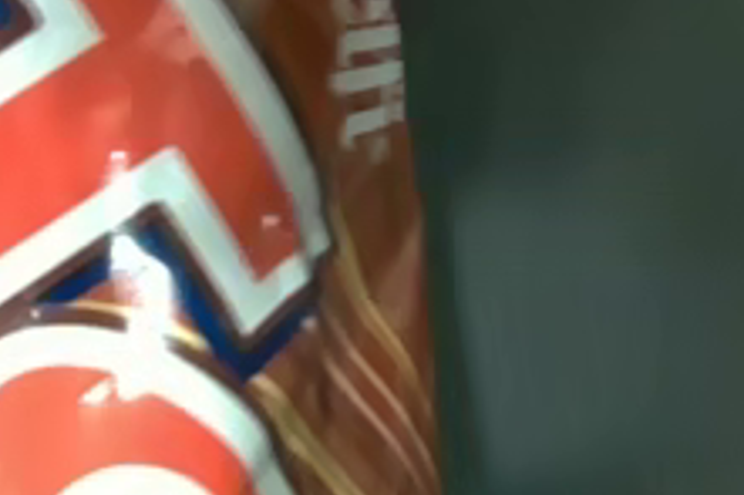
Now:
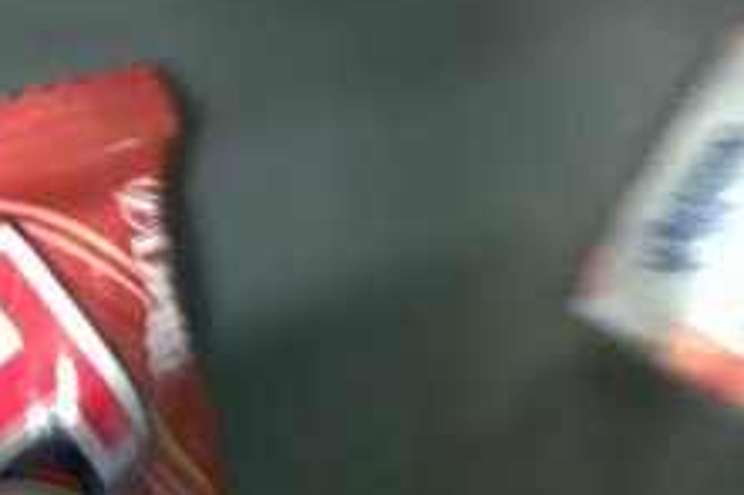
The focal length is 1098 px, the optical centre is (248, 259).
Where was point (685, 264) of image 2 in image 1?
out of view
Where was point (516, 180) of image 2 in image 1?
out of view
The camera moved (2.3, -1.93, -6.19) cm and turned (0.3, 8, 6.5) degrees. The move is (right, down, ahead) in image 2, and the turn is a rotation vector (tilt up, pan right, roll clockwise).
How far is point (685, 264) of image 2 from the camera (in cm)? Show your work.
Match in image 1: out of view, so can't triangulate
Estimated depth: about 15.7 cm
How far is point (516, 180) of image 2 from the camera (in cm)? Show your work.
Match in image 1: out of view, so can't triangulate
Estimated depth: about 16.9 cm
